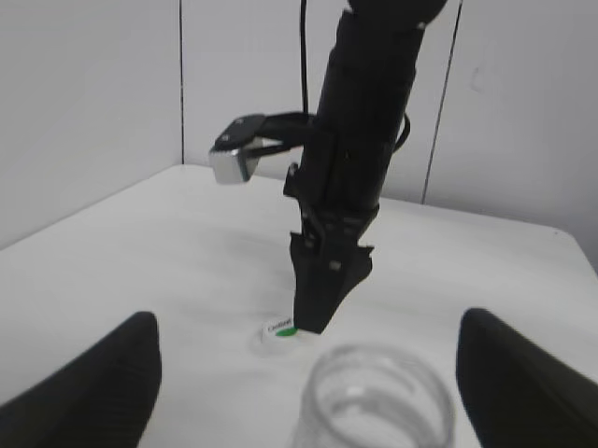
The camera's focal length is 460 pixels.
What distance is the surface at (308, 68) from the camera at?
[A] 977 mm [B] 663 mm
B
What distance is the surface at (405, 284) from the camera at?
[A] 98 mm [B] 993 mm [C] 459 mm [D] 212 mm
C
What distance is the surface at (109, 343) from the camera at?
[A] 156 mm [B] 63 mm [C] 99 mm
C
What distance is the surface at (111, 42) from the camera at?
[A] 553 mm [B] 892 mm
A
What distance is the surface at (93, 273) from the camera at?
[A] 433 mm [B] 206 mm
A
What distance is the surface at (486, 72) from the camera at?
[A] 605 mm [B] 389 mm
A
